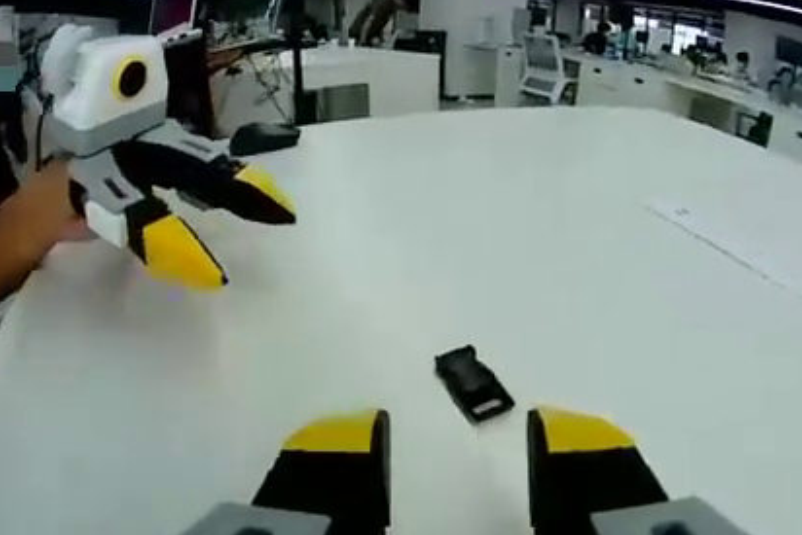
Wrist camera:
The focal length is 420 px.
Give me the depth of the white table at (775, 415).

around 148 millimetres

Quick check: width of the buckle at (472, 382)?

around 21 millimetres

